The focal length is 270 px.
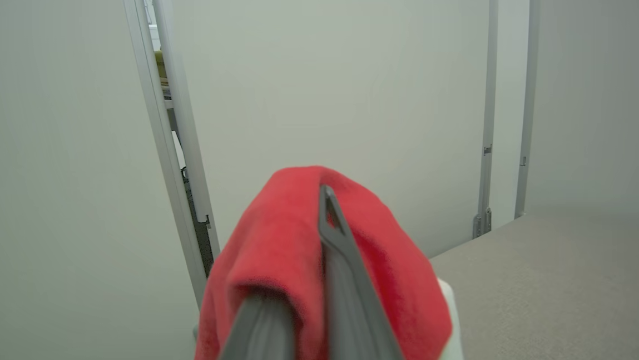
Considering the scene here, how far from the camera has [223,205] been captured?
0.624 metres

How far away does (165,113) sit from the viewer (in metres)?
0.530

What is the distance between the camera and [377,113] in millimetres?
782

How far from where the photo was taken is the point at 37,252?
1.517ft

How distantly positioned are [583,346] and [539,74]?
2.777 ft

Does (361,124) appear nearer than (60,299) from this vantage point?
No

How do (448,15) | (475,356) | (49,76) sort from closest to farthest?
1. (475,356)
2. (49,76)
3. (448,15)

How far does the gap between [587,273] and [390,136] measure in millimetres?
541

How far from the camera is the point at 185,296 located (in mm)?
623

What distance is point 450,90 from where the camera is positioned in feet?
2.996

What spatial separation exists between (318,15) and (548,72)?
2.525 feet

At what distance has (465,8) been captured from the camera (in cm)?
85.8

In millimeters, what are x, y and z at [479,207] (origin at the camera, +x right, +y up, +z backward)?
(691, -119, -1180)

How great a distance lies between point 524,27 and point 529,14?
0.126ft

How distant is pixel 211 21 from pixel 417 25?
1.882 feet

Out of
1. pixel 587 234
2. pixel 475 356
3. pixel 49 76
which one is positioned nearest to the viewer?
pixel 475 356

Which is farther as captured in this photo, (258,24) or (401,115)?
(401,115)

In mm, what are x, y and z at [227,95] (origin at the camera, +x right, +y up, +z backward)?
(-196, 181, -572)

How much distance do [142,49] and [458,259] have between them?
774 millimetres

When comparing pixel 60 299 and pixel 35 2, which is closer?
pixel 35 2

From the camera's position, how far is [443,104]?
0.913 m

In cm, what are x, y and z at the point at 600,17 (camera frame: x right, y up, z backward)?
(77.0, 44.3, -69.8)

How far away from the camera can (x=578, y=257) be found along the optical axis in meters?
0.559
